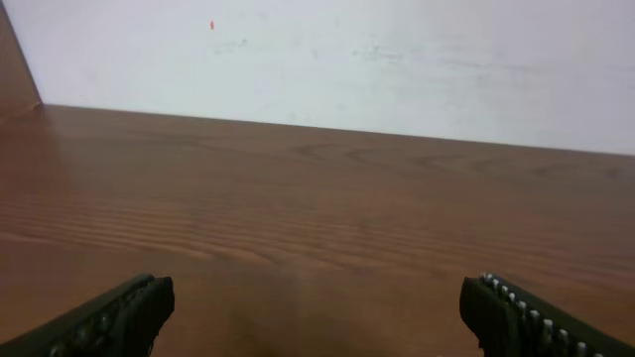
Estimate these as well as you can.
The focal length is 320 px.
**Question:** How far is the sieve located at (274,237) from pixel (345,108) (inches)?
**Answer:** not in the image

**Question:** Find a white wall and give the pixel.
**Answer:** (327,59)

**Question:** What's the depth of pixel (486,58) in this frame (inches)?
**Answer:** 20.7

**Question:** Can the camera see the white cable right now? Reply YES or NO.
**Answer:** NO

